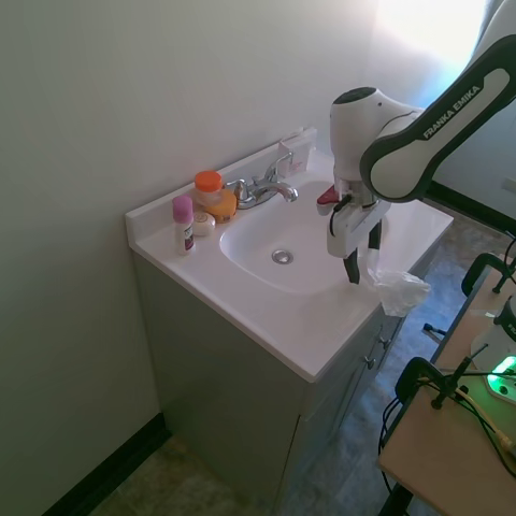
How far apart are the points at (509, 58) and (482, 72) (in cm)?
3.0
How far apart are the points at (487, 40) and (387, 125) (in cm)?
18.3
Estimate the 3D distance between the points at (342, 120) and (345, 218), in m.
0.156
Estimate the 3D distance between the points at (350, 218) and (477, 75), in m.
0.292
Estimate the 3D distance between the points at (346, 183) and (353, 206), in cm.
4.5
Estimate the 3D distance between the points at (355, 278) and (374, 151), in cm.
30.7
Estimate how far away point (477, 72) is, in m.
0.493
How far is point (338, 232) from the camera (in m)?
0.713
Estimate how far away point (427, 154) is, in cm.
55.4
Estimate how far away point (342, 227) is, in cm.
70.5
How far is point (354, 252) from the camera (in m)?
0.778
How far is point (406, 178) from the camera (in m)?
0.572
